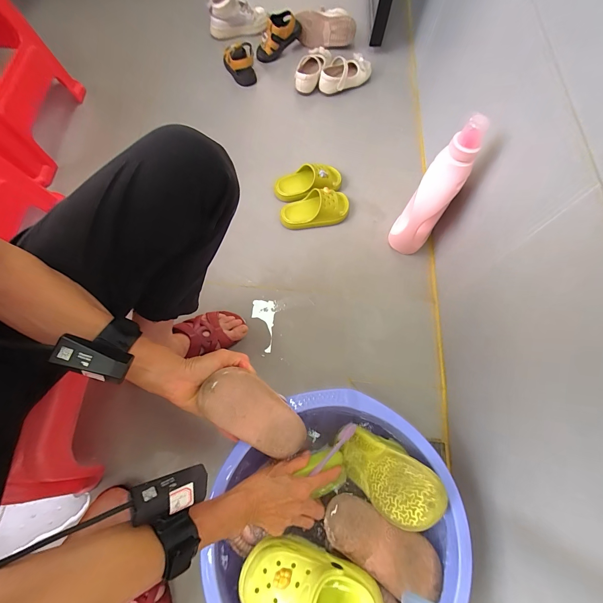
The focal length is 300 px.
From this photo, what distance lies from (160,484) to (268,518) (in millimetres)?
162

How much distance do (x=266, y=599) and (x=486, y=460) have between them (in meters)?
0.356

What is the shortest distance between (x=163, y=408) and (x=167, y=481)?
381 millimetres

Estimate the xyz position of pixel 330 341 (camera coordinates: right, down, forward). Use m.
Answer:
(0.065, 0.088, 0.662)

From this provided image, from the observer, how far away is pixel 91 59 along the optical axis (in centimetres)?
128.8

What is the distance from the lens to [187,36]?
1.078 m

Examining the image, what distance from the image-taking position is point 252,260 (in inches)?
28.74

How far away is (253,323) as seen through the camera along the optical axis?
0.662m

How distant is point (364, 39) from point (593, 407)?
49.39 inches

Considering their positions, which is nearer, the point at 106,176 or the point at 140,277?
the point at 106,176

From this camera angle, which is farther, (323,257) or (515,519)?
(323,257)

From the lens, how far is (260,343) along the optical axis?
2.141ft

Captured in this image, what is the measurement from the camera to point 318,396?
1.481ft

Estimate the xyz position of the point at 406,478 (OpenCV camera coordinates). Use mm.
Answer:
(143, 241, 408)

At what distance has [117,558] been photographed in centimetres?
25.6

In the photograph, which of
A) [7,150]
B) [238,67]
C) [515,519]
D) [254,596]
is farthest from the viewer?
[238,67]

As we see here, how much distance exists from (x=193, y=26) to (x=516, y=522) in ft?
5.054

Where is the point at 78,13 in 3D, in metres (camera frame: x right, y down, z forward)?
(-0.941, -1.214, 1.262)

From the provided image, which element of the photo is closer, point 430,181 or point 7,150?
point 430,181

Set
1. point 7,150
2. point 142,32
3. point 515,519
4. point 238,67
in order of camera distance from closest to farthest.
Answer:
point 515,519, point 7,150, point 238,67, point 142,32

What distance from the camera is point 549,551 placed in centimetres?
35.0

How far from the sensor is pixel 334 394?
45.0 centimetres

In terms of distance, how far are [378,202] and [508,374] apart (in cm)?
51.0
